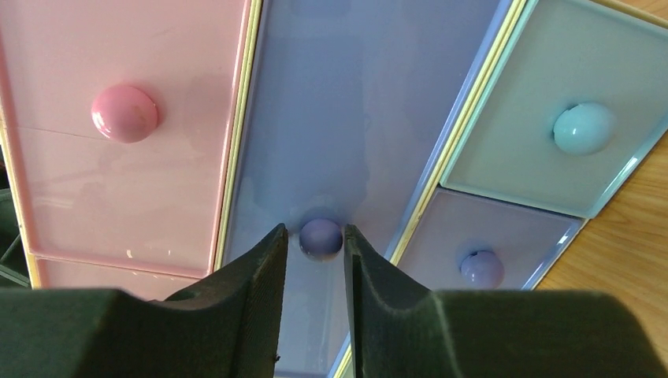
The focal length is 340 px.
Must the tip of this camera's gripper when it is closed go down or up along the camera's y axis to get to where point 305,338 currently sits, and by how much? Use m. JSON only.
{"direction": "down", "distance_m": 0.066}

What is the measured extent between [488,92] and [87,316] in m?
0.125

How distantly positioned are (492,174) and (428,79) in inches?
1.91

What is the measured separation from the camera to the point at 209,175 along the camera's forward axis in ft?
0.435

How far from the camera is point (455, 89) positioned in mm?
122

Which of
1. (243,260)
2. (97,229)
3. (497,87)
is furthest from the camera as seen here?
(97,229)

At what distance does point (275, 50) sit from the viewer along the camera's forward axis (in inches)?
4.39

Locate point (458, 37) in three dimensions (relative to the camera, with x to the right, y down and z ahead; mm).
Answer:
(43, -50, 113)

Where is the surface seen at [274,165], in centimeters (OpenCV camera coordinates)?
(-2.2, -0.8, 13.4)

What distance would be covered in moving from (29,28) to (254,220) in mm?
98

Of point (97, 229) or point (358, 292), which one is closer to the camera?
point (358, 292)

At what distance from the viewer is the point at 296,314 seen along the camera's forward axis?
18.0cm

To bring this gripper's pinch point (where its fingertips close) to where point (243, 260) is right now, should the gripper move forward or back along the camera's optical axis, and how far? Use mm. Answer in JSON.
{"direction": "back", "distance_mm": 50}

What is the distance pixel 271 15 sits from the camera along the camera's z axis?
10.6 cm

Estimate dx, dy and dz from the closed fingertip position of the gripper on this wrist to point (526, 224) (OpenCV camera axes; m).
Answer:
(0.095, -0.003, 0.004)

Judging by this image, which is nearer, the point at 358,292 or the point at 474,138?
the point at 358,292

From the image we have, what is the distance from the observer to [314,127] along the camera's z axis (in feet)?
0.415

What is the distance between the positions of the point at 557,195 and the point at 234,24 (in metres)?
0.144

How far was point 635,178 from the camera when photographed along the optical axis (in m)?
0.139

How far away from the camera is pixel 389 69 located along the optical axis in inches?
4.63

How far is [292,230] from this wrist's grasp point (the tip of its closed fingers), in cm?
1.1

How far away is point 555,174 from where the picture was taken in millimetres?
138

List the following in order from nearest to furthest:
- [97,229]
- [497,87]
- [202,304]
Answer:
[202,304], [497,87], [97,229]

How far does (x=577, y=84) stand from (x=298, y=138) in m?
0.102

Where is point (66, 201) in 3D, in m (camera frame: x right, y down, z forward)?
(-0.107, 0.006, 0.136)

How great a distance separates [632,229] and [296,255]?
0.141m

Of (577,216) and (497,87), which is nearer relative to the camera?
(497,87)
